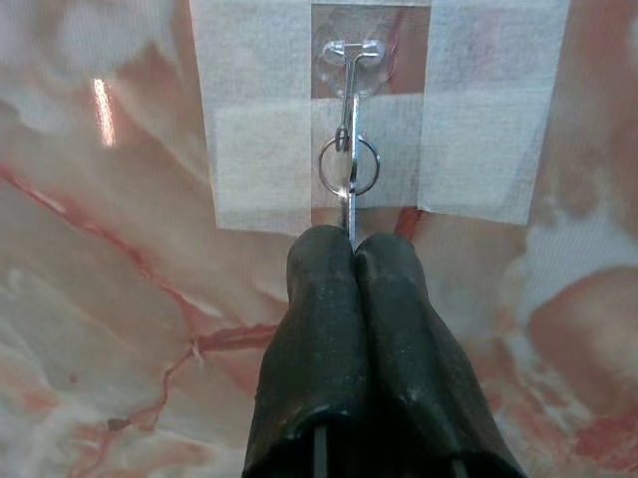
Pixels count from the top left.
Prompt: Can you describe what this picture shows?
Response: Two dark gripper fingers pinch a thin metal piece by a metal ring and a clear hook, which is mounted among strips of whitish tape on a glossy marble-patterned surface.

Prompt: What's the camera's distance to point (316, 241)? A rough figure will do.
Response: roughly 10 centimetres

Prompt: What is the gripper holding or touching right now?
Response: A thin, shiny metal piece

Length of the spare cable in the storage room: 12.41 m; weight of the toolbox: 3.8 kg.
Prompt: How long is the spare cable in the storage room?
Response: The spare cable is 12.41 m long.

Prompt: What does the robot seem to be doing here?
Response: It seems to be hanging a small metal item on a clear hook or taking it off.

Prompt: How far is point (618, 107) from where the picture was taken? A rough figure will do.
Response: roughly 10 centimetres

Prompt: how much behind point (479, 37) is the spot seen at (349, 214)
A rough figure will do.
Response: roughly 3 centimetres

